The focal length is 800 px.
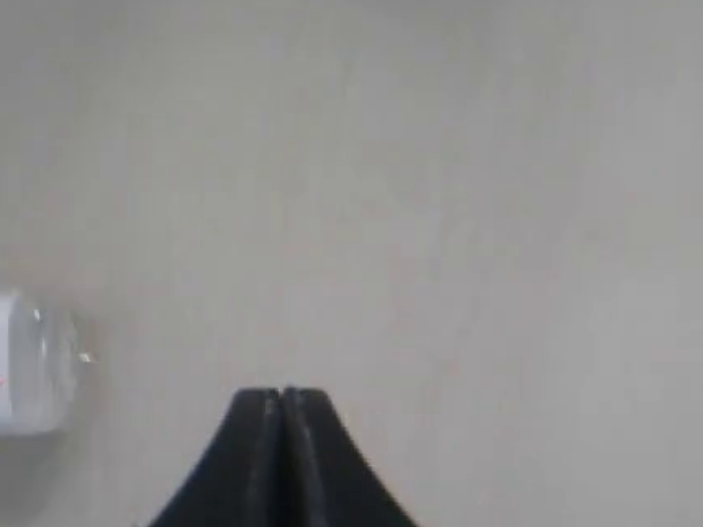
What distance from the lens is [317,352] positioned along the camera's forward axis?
1.193 feet

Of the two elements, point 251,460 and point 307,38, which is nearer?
point 251,460

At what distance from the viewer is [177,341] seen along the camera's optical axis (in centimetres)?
36.6

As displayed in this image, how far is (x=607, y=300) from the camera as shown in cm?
36.1

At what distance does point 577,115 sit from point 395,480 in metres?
0.180

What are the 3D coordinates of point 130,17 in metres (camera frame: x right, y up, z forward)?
(-0.107, 0.120, 0.381)

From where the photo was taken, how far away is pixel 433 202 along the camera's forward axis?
14.47 inches

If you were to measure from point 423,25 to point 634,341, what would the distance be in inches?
6.62

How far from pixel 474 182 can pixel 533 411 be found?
0.103m

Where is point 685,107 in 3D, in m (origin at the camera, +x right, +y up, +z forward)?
(0.145, 0.069, 0.367)

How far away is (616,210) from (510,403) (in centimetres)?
9.6

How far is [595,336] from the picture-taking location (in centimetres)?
36.0

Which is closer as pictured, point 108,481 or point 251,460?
point 251,460

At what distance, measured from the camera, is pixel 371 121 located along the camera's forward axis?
0.372m

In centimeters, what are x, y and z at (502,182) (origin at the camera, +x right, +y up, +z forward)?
(6.7, 3.6, 36.7)

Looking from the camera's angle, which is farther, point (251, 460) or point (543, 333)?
point (543, 333)

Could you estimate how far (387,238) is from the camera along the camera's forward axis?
367 mm

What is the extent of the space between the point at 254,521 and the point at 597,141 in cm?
31.9

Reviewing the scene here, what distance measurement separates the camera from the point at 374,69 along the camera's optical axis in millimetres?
374

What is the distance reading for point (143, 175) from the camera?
1.226 feet

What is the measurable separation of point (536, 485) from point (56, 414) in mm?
208
